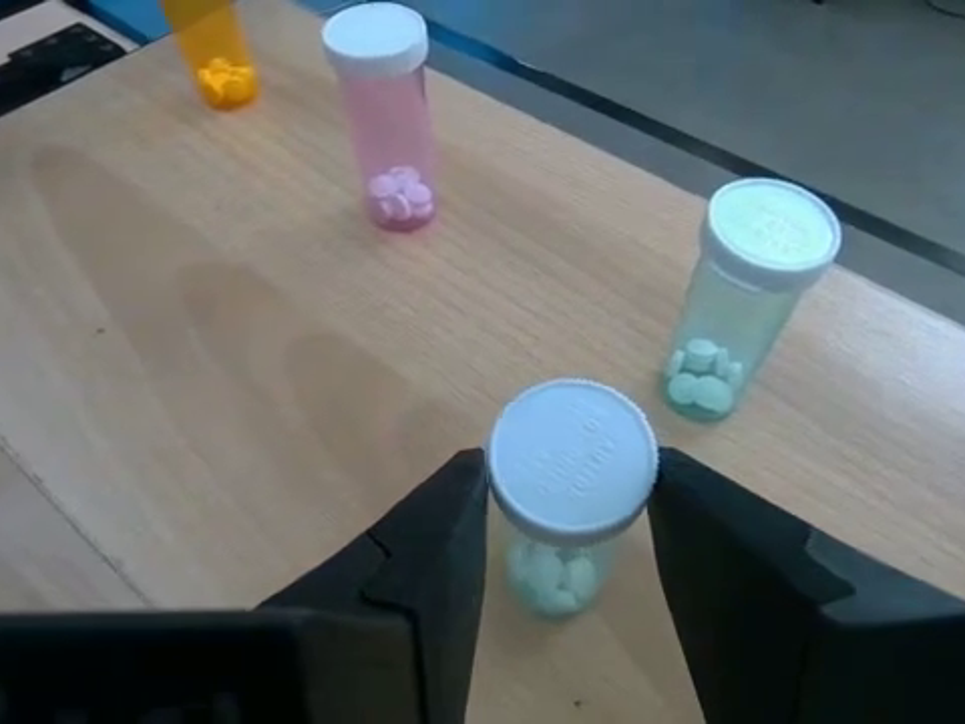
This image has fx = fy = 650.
| fingertip distance (the teal bottle seen at (563, 499)) | 0.014 m |
